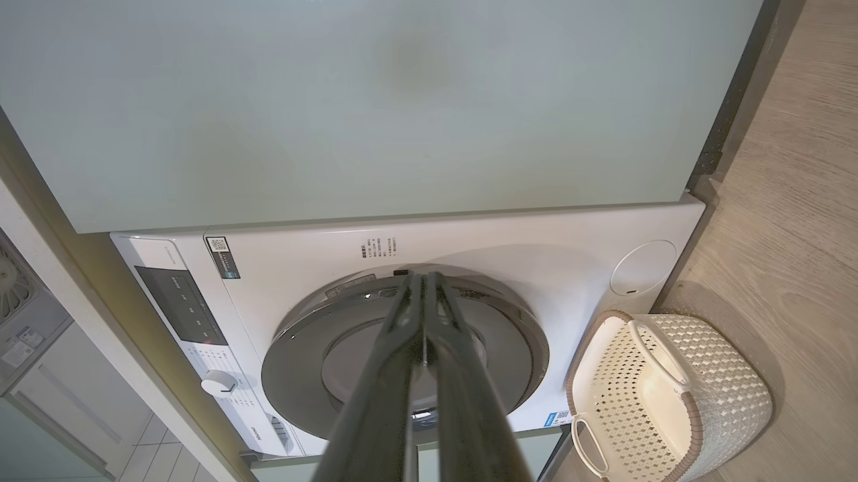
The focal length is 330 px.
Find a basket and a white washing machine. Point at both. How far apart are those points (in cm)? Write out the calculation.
Basket: pixel (647, 355), depth ≈ 40.8 cm
White washing machine: pixel (269, 293), depth ≈ 43.6 cm
Difference across the image ≈ 50.0 cm
Depth difference = 43.6 − 40.8 = 2.8 cm
Total distance = √(difference across the image² + depth difference²) = √(50.0² + 2.8²) = 50.1 cm
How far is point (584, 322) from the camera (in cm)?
55.6
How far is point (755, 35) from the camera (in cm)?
33.5
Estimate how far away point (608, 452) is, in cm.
55.7
